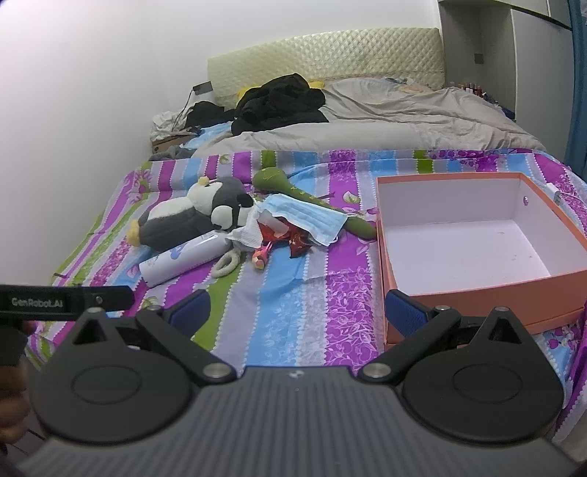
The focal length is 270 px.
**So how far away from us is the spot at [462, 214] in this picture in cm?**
The range from the camera to the spot at [462, 214] is 51.0 cm.

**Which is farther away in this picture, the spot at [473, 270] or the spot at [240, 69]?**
From the camera's viewpoint, the farther of the spot at [473, 270] and the spot at [240, 69] is the spot at [240, 69].

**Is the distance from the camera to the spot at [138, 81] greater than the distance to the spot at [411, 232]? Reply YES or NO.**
YES

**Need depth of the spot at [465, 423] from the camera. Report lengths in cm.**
The range from the camera to the spot at [465, 423] is 3.4 cm.

